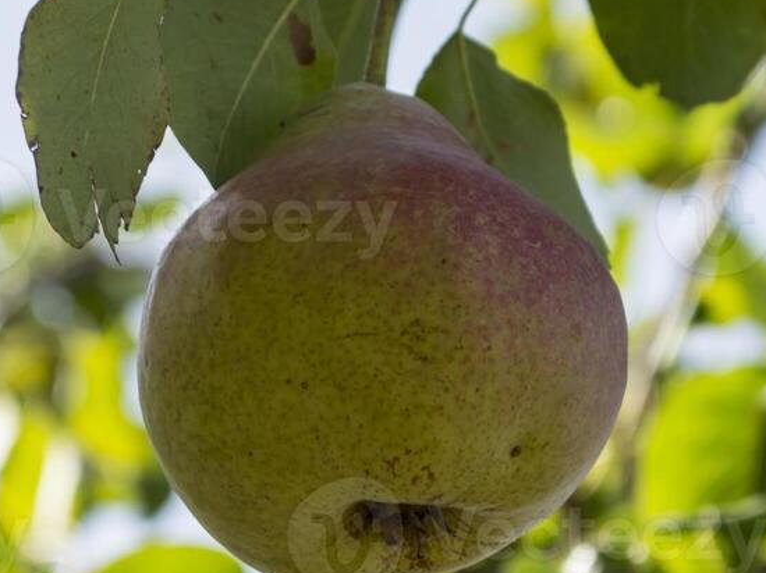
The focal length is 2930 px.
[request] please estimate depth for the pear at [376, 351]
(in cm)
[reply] 37.7
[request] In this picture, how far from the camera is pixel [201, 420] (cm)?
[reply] 38.4
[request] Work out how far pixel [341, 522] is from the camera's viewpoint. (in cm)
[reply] 39.6
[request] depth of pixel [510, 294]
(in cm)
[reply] 38.5
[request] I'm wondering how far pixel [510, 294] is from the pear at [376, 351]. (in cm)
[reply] 2.0
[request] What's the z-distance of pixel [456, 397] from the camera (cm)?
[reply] 37.8
